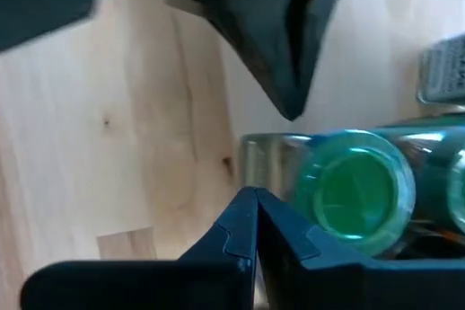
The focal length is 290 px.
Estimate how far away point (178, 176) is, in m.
0.238
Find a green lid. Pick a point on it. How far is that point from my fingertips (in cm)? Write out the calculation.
Where the fingertips would meet: at (256, 198), depth ≈ 10.9 cm
Green lid: at (353, 197), depth ≈ 9.8 cm
Ahead = object depth − fingertip depth = 9.8 − 10.9 = -1.1 cm
Right of the fingertips ≈ 3.2 cm
Down from the fingertips ≈ -0.2 cm
Total distance = √(ahead² + right² + down²) = √((-1.1)² + 3.2² + (-0.2)²) = 3.4 cm
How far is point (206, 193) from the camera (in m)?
0.242
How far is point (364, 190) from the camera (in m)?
0.098
